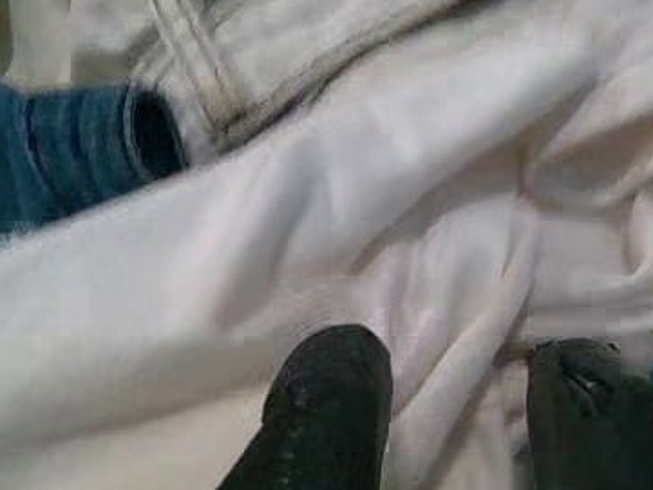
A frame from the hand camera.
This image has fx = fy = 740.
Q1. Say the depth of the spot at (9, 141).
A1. ~21.3cm

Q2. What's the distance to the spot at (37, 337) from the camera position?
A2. ~11.8cm

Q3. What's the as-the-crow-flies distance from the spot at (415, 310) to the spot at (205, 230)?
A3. ~3.6cm

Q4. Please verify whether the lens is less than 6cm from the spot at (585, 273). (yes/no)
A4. no

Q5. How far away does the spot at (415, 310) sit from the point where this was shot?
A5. ~12.3cm

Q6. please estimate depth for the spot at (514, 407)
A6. ~12.2cm

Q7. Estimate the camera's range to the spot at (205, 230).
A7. ~12.0cm

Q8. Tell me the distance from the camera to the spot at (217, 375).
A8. ~11.6cm

